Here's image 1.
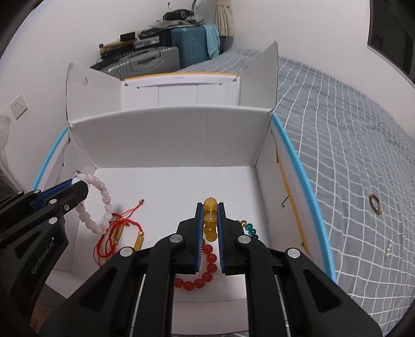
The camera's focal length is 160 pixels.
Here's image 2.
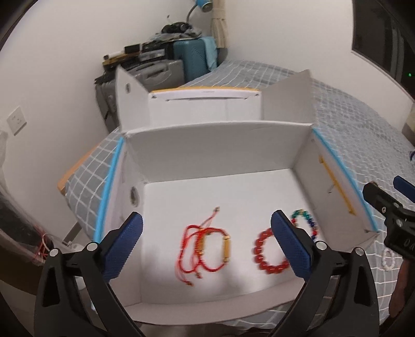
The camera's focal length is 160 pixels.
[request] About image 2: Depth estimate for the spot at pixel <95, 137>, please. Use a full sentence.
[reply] The z-distance from the camera to the spot at pixel <95, 137> is 71.2 cm.
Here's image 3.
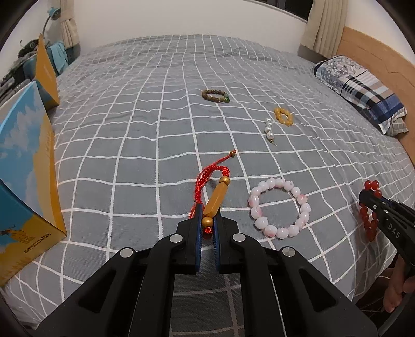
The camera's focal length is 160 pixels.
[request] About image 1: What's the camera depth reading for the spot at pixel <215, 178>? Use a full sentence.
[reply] In camera coordinates, the spot at pixel <215, 178> has a depth of 27.4 cm.
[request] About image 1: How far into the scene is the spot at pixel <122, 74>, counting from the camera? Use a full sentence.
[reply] From the lens, the spot at pixel <122, 74> is about 51.2 cm away.
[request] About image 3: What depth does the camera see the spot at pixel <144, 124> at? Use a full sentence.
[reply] The image puts the spot at pixel <144, 124> at a depth of 21.6 cm.
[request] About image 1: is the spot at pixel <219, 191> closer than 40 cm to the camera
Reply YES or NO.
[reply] YES
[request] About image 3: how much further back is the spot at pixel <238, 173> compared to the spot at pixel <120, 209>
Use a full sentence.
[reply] How much farther the spot at pixel <238, 173> is than the spot at pixel <120, 209> from the camera: 4.0 cm.
